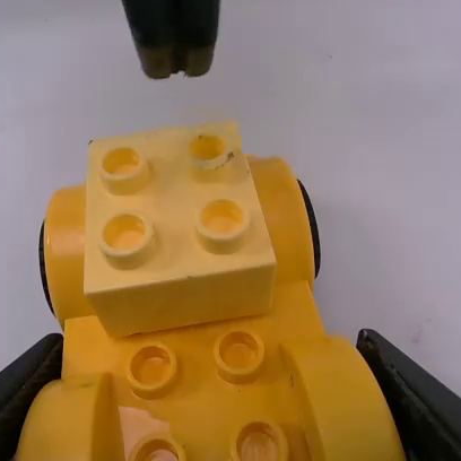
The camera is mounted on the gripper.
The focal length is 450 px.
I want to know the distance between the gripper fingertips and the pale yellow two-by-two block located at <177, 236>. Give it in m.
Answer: 0.032 metres
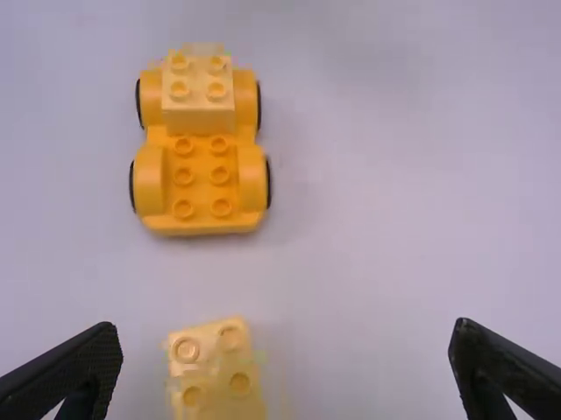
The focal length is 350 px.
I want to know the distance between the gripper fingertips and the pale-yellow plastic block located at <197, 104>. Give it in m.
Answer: 0.105 metres
